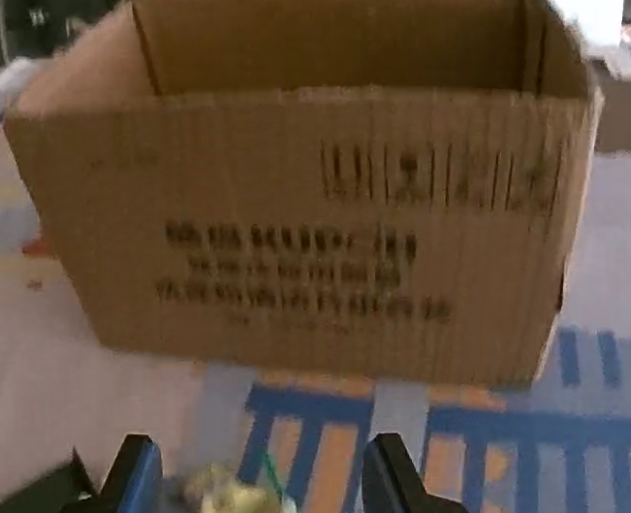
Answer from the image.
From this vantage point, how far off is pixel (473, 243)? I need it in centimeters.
21.1
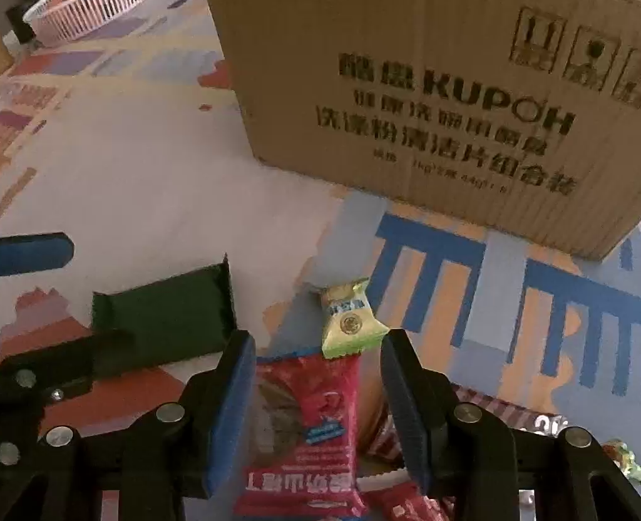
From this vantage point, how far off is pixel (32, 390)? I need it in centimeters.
8.8
